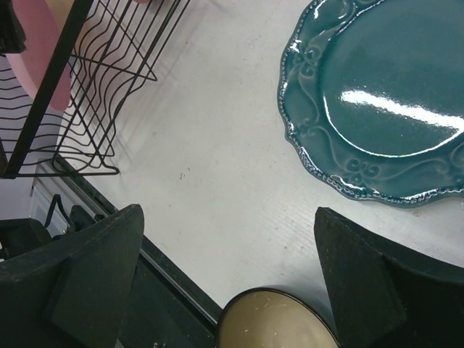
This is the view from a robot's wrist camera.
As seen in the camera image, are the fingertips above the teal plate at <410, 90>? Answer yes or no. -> No.
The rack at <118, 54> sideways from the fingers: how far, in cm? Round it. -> My estimate is 18 cm left.
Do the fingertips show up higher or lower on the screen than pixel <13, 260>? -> The fingertips are higher in the picture.
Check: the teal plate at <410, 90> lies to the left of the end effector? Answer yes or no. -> no
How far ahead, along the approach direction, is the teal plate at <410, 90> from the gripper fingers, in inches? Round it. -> 5 in more.
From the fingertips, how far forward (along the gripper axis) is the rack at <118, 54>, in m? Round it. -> Approx. 0.38 m.
